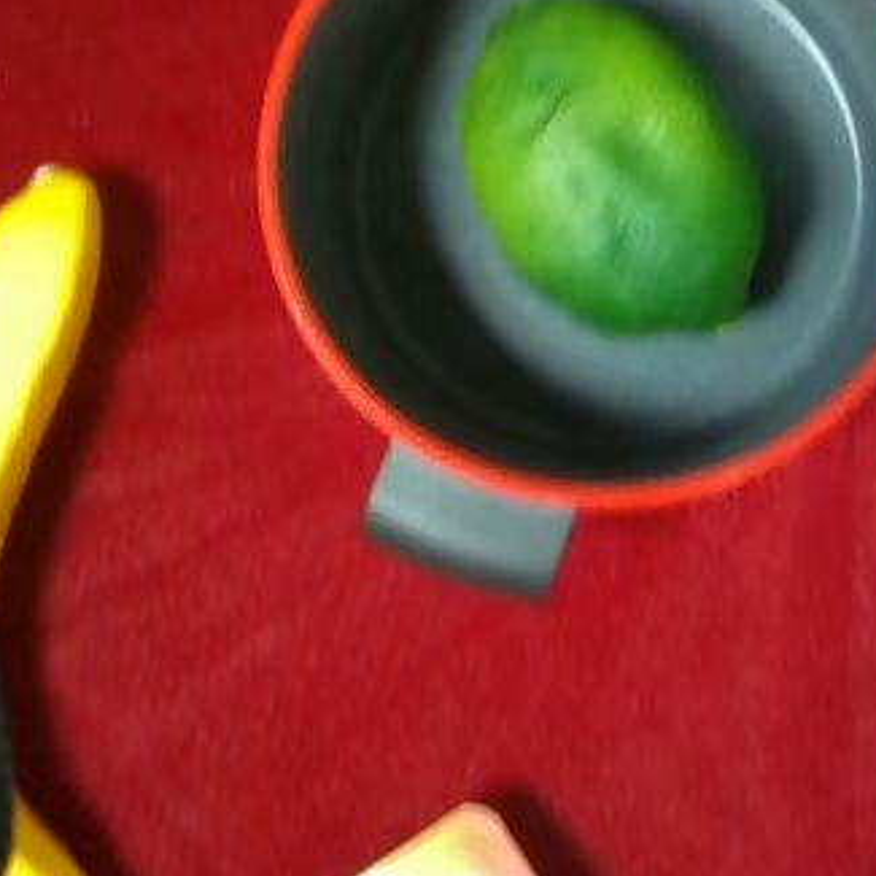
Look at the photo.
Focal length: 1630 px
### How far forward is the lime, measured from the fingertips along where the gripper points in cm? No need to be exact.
22

